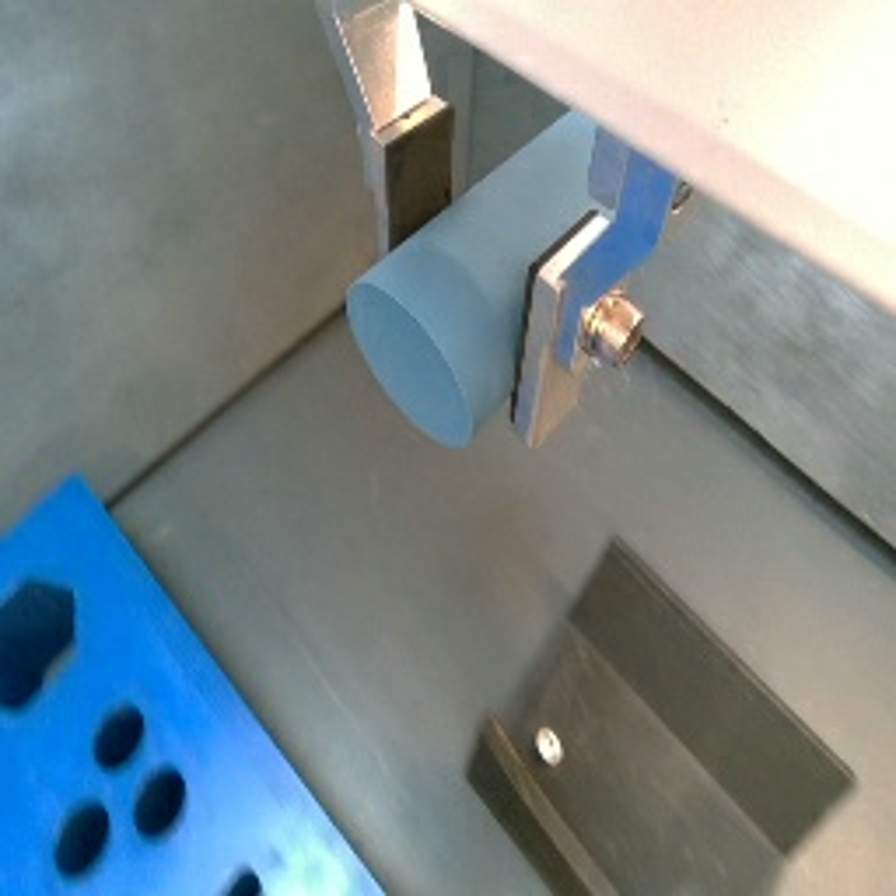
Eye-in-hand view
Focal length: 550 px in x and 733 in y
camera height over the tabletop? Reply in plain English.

The lens's height over the tabletop is 27.0 cm.

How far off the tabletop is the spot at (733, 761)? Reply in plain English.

Measured up from the tabletop, the spot at (733, 761) is at 1.6 cm.

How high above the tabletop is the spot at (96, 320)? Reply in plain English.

The spot at (96, 320) is 5.5 cm above the tabletop.

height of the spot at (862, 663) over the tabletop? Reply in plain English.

The spot at (862, 663) is 0.0 cm above the tabletop.

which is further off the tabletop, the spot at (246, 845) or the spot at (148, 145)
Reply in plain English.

The one that's higher is the spot at (148, 145).

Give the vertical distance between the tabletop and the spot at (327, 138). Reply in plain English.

The spot at (327, 138) is 6.1 cm above the tabletop.

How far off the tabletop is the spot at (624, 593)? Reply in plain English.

Relative to the tabletop, the height of the spot at (624, 593) is 2.7 cm.

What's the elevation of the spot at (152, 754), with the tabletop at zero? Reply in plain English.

The spot at (152, 754) is 5.0 cm above the tabletop.

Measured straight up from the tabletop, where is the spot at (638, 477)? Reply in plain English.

The spot at (638, 477) is 0.0 cm above the tabletop.

